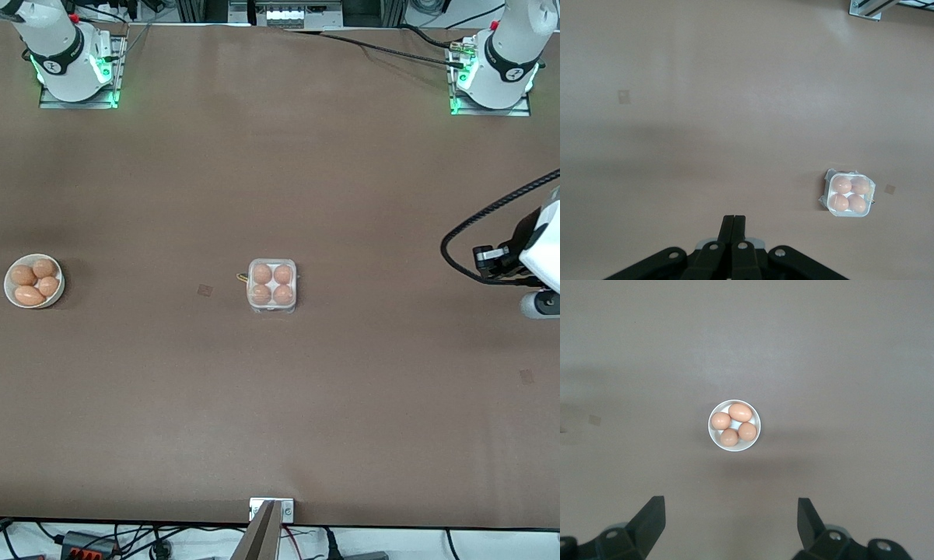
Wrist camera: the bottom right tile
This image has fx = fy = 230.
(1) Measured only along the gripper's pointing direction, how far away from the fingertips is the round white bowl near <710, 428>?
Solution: 36.1 cm ahead.
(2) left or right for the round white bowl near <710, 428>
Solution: Hmm, left.
